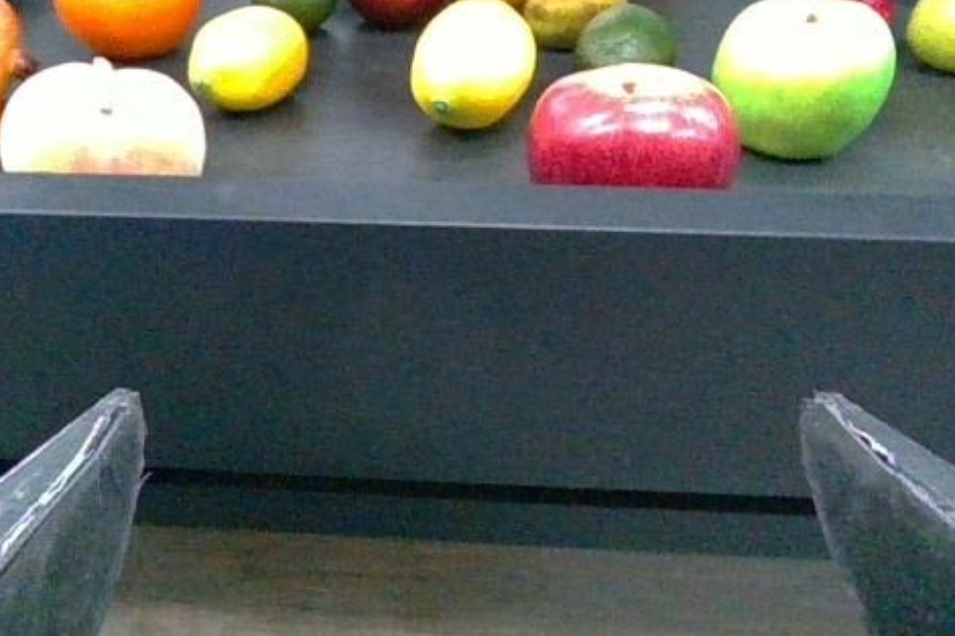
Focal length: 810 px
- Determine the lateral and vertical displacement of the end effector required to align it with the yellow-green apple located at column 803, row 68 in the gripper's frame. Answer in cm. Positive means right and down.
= (17.6, 4.6)
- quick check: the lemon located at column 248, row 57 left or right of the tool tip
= left
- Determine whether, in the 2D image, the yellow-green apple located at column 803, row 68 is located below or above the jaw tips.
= above
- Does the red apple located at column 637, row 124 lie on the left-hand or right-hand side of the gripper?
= right
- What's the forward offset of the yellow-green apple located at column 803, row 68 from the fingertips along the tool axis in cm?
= 28.5
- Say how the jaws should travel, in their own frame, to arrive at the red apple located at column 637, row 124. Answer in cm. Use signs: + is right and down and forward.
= (7.7, 4.1, 20.0)
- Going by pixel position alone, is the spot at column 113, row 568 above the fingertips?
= no
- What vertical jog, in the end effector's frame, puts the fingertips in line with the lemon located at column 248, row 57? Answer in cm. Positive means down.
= 6.7
